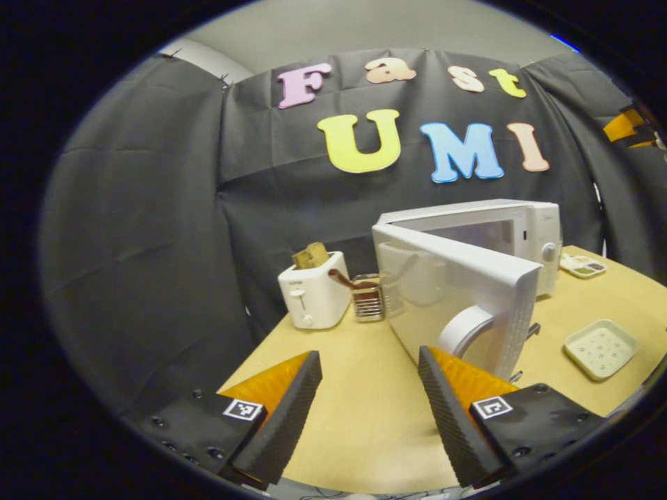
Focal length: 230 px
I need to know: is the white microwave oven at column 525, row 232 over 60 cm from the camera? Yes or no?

no

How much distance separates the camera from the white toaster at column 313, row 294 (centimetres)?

51.6 cm

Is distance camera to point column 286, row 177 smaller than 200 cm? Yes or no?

yes

